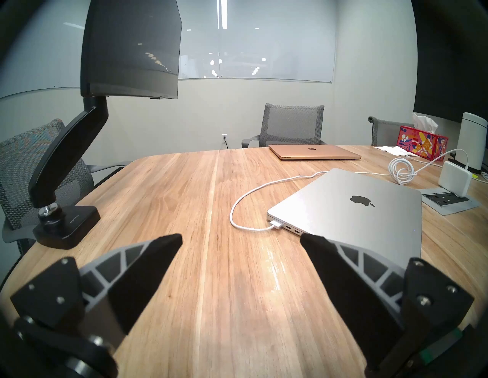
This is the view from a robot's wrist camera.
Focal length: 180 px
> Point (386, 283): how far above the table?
Roughly 0.125 metres.
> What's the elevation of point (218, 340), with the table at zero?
Roughly 0.000 metres.
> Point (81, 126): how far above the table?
Roughly 0.163 metres.
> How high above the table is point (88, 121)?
Roughly 0.170 metres.
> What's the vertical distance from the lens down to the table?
Roughly 0.181 metres.
